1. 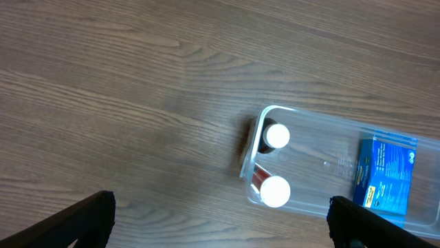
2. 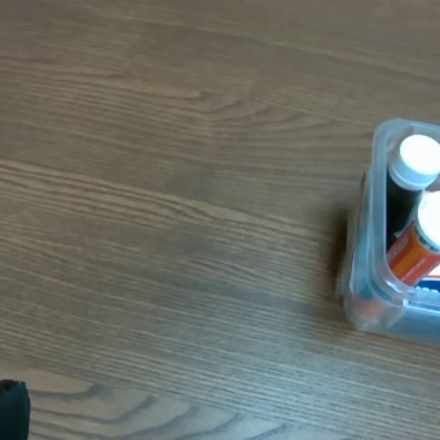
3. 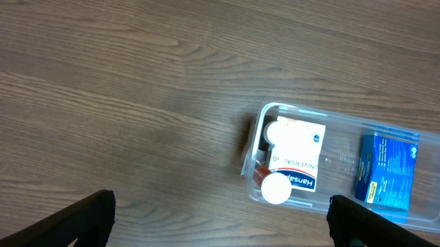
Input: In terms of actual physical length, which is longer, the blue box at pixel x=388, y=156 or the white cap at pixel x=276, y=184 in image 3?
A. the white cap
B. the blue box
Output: B
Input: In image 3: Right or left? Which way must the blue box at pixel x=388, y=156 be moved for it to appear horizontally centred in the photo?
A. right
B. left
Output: B
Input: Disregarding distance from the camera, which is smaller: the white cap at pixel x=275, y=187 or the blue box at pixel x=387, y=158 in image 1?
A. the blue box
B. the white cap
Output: B
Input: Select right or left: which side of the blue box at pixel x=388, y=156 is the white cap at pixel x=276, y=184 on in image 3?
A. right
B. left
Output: B
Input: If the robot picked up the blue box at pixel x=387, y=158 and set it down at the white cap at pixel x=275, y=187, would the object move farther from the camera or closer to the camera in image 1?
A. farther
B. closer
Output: B
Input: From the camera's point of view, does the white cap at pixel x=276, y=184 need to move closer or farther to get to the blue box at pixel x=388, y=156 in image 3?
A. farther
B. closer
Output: A
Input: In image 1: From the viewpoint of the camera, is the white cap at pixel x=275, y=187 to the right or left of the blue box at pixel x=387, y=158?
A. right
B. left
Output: B
